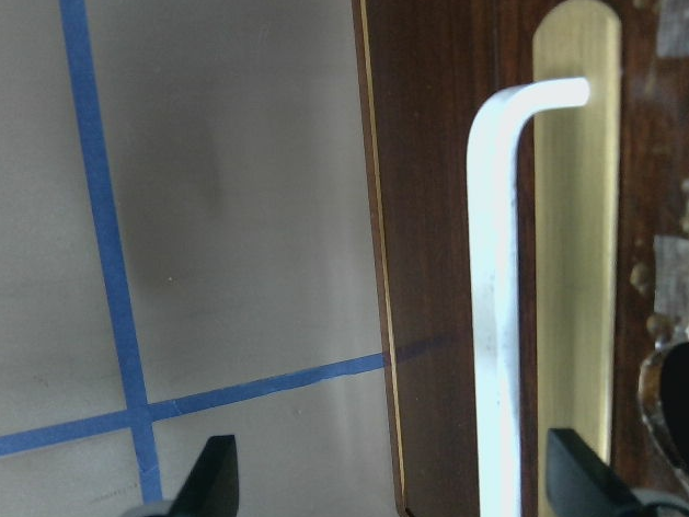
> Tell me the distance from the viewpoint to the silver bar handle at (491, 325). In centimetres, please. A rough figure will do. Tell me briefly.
15 centimeters.
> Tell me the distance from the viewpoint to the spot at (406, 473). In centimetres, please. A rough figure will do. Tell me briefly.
31 centimeters.
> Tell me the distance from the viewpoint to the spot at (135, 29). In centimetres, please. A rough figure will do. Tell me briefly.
24 centimeters.
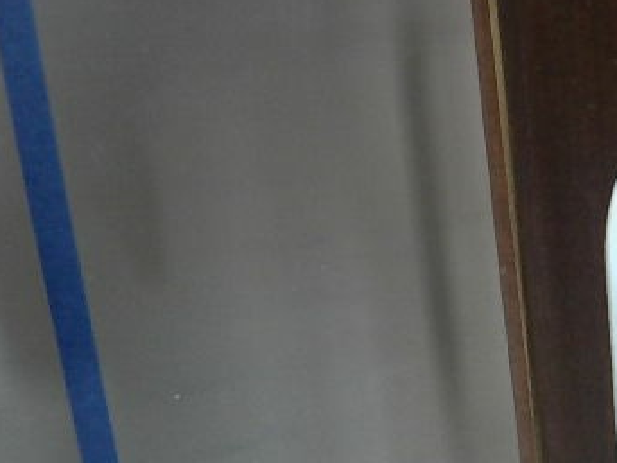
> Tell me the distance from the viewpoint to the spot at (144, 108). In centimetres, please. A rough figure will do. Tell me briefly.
24 centimeters.
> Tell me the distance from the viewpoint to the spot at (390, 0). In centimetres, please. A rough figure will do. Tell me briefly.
26 centimeters.
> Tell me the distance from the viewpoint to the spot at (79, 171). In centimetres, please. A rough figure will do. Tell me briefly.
24 centimeters.
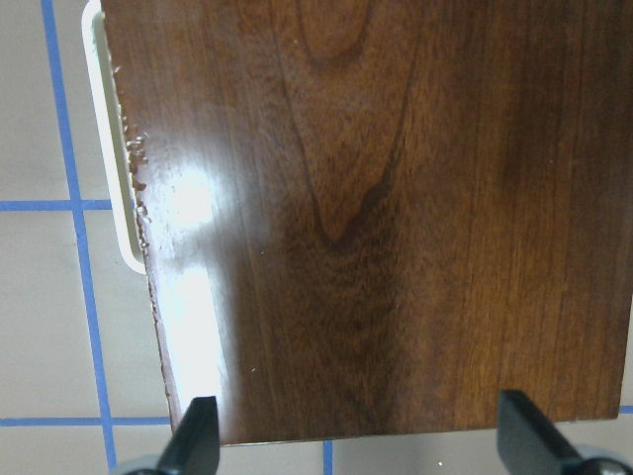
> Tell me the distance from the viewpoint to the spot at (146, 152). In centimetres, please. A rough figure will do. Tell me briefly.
23 centimeters.
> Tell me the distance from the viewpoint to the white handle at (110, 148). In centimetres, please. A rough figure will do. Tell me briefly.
28 centimeters.
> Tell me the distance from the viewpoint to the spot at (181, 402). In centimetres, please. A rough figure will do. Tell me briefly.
26 centimeters.
